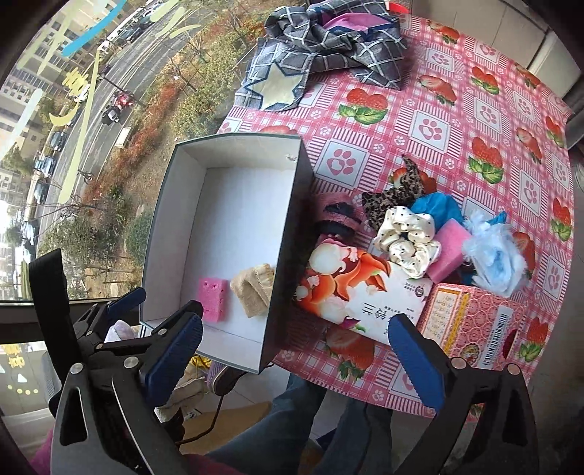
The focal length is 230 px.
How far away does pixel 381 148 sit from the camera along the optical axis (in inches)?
12.33

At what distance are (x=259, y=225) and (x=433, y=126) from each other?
34.8cm

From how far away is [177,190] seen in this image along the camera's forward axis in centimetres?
31.6

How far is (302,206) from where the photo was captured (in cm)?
29.0

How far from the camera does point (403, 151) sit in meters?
0.305

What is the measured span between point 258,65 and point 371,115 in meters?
0.261

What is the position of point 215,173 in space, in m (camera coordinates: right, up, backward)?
(-0.143, 0.138, -0.373)

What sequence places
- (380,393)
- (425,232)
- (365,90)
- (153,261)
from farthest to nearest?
1. (365,90)
2. (153,261)
3. (380,393)
4. (425,232)

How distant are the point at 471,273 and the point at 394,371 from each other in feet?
0.585

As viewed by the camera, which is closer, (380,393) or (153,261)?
(380,393)

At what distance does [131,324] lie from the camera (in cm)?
64.1

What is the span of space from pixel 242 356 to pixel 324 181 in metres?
0.276

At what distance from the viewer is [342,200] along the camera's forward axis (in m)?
0.284

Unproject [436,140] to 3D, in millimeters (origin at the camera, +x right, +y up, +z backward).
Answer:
(238, 182, -289)

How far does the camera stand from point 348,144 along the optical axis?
0.326 m

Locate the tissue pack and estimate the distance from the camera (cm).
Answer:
(361,288), 24.2 cm

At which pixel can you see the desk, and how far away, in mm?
(431,109), 294 mm

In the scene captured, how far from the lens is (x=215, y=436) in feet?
2.051

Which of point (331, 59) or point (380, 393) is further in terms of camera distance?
point (331, 59)
